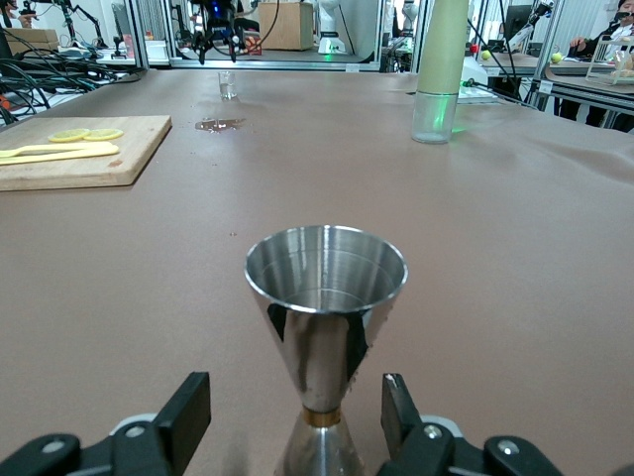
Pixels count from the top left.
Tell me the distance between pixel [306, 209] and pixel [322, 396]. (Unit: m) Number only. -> 0.309
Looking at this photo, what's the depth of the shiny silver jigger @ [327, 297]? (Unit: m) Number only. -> 0.127
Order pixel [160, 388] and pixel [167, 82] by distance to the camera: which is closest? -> pixel [160, 388]
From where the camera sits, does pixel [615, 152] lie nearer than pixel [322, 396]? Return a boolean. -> False
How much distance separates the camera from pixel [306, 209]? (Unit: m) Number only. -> 0.416
